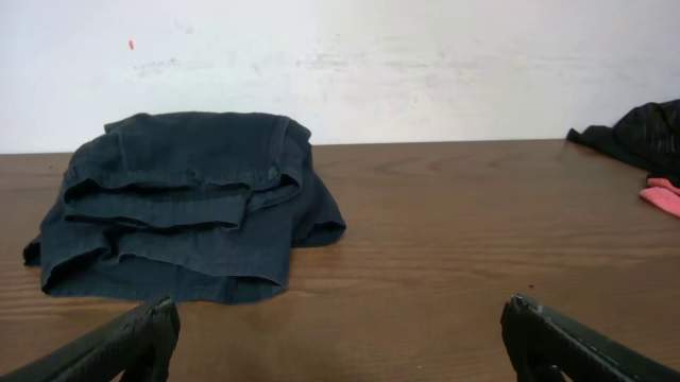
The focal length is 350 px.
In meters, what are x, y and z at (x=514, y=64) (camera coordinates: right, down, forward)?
(0.303, -0.226, 0.605)

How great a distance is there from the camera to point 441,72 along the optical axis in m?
0.59

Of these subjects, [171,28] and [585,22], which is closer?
[171,28]

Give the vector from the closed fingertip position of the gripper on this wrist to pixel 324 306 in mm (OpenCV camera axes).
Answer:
(-16, 70, 218)

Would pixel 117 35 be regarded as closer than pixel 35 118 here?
Yes

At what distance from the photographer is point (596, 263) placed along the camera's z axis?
1.237 ft

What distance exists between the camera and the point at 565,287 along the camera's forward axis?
1.132 feet

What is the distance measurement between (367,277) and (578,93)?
0.59m

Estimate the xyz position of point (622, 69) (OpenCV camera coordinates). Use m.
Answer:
(0.525, -0.231, 0.642)

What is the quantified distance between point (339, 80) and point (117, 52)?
0.33 metres

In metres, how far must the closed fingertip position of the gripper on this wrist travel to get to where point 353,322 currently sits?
0.22

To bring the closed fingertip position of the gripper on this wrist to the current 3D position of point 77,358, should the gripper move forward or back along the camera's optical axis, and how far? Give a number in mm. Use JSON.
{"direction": "back", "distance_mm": 34}

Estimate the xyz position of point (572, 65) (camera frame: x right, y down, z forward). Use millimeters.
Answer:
(417, -231, 621)

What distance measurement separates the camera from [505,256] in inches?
15.03

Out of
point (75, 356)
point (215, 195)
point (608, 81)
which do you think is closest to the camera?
point (75, 356)

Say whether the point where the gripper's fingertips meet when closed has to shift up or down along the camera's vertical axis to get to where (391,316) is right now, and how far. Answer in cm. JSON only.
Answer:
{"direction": "down", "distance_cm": 7.7}

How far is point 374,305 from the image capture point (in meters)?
0.32

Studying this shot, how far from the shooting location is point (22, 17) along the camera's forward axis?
0.46 m

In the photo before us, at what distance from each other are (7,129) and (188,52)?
1.008 feet

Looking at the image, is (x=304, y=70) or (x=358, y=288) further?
(x=304, y=70)

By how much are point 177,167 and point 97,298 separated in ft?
0.54

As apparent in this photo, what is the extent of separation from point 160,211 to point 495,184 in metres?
0.45

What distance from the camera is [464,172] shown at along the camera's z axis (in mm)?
553

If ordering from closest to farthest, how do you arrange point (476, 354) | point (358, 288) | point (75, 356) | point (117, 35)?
1. point (75, 356)
2. point (476, 354)
3. point (358, 288)
4. point (117, 35)

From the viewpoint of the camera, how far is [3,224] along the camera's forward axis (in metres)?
0.39

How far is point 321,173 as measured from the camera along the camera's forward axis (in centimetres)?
53.4

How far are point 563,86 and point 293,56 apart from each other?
50.1cm
